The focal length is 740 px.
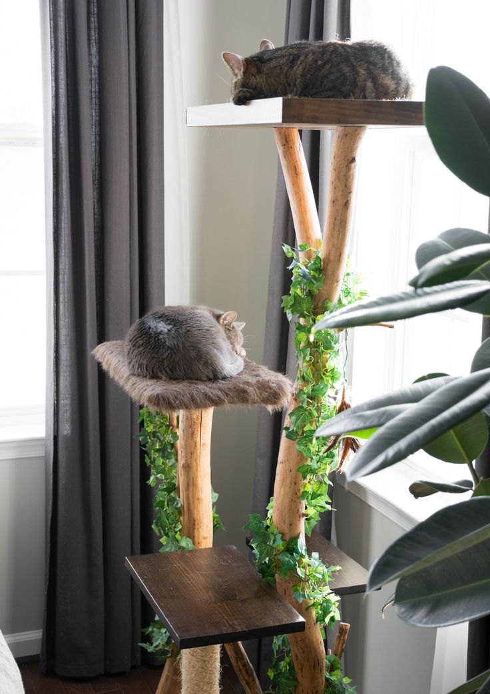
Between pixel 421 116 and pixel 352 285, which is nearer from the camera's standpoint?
pixel 421 116

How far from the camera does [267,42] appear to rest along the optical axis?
1.66m

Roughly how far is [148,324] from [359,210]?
810 mm

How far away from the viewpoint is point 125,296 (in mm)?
2480

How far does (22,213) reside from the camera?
2693mm

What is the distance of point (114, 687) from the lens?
2.57m

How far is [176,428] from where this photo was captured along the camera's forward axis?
209cm

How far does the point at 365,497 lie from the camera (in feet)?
7.29

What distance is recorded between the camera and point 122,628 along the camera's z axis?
8.61 feet

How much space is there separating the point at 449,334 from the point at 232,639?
114 cm

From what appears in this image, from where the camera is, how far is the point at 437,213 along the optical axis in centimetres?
225

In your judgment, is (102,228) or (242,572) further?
(102,228)

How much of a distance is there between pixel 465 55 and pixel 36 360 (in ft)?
5.85

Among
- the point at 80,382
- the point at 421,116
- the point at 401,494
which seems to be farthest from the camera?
the point at 80,382

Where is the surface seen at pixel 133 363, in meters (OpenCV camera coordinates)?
(-0.27, 0.04, 1.82)

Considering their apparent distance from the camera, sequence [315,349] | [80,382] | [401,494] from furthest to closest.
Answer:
[80,382]
[401,494]
[315,349]

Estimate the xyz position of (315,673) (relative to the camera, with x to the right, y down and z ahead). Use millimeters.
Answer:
(172, 797, 1815)

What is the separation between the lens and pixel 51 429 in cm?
251

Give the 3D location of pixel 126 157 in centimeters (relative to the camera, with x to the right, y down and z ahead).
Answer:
(-39, -62, 242)

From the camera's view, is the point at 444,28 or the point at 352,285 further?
the point at 444,28

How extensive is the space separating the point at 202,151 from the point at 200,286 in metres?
0.49

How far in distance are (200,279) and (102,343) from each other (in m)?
0.57

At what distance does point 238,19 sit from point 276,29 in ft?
0.48
